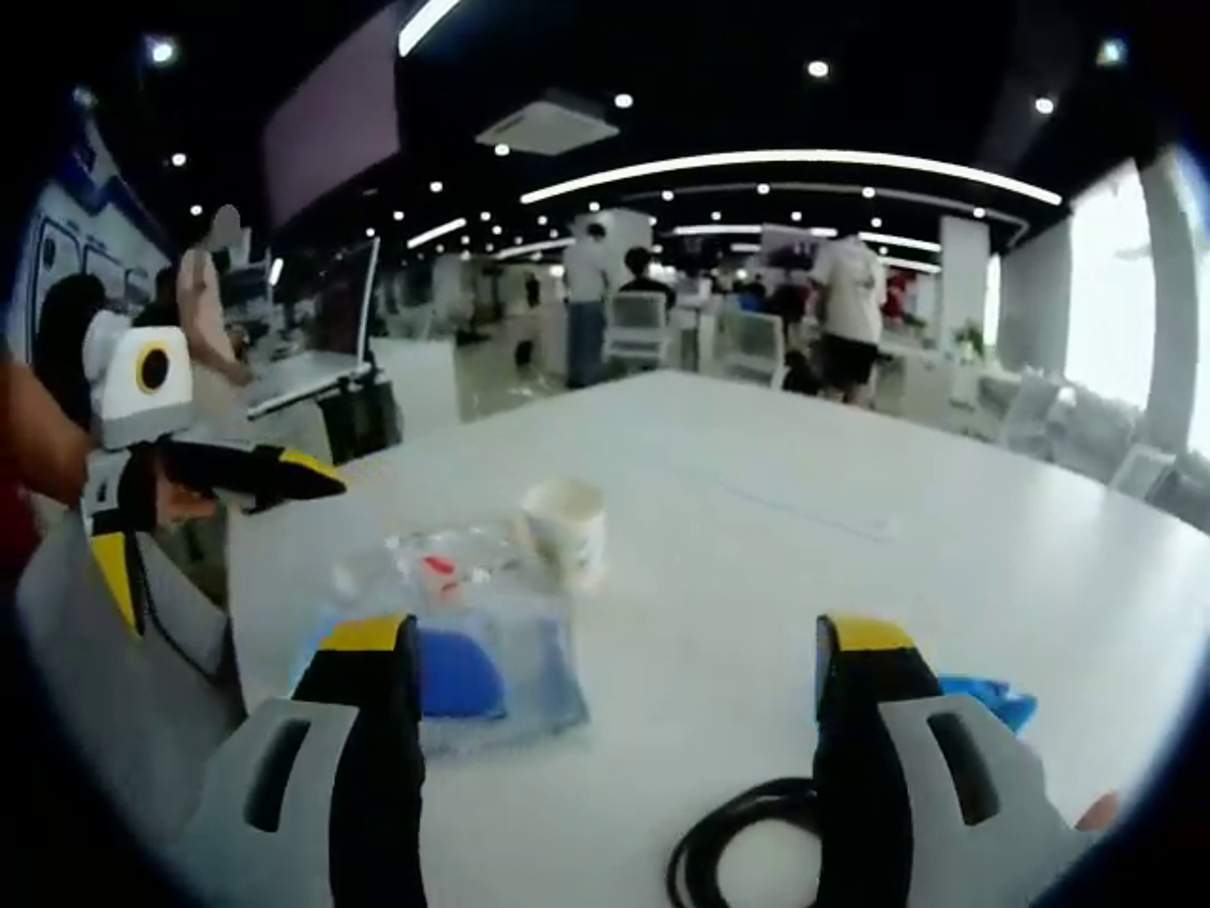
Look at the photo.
**How big is the paper cup @ column 556, row 528 along its longest side?
1) 9.2 cm
2) 15.0 cm
3) 24.3 cm**
1) 9.2 cm

**I'm about to grab the paper cup @ column 556, row 528. How wide is it?
1) 9.7 cm
2) 6.0 cm**
2) 6.0 cm

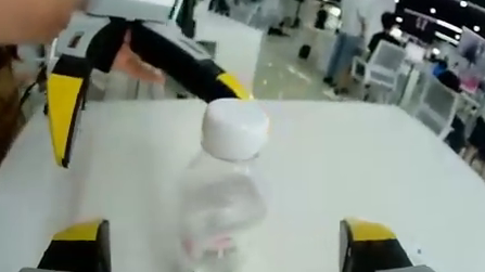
**I'm about to grab the white cap @ column 235, row 125. How wide is it?
1) 1.8 cm
2) 8.9 cm
3) 5.2 cm
4) 3.1 cm**
4) 3.1 cm

